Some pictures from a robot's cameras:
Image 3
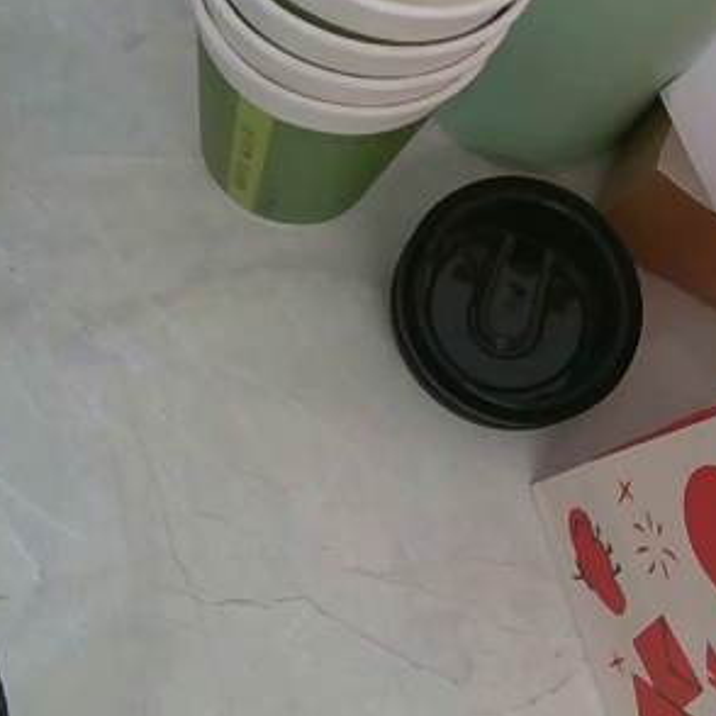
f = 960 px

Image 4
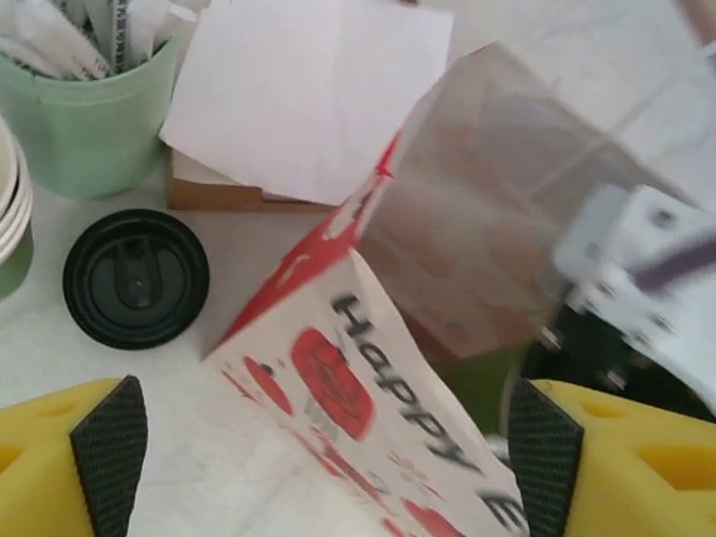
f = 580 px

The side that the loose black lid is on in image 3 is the right.
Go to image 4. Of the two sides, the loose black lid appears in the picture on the left.
